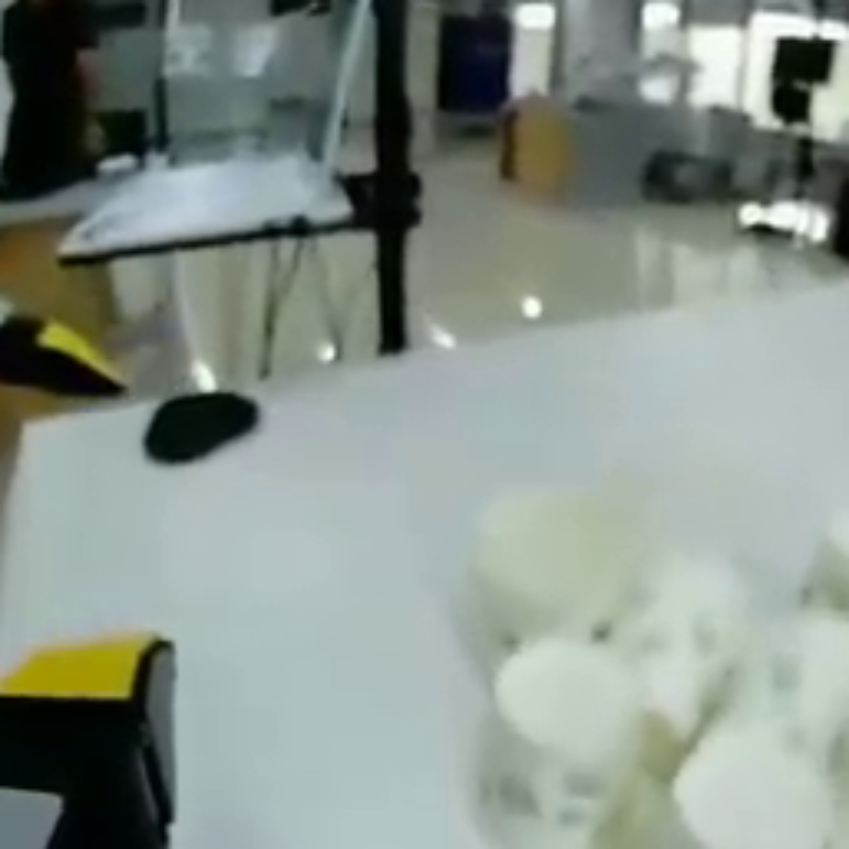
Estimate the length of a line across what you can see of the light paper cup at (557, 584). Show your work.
Real size ~ 6.9 cm
Edges: (470, 584), (632, 584)
Size in pixels = 632 - 470 = 162 px
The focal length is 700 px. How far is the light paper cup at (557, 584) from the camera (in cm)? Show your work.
Depth = focal length * real size / size in pixels = 700 * 6.9 / 162 = 29.8 cm
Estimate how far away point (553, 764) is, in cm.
20.0
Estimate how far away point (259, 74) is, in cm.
503.1
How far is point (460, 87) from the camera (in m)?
5.453
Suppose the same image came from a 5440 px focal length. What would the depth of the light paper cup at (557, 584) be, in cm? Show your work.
Depth = focal length * real size / size in pixels = 5440 * 6.9 / 162 = 231.7 cm
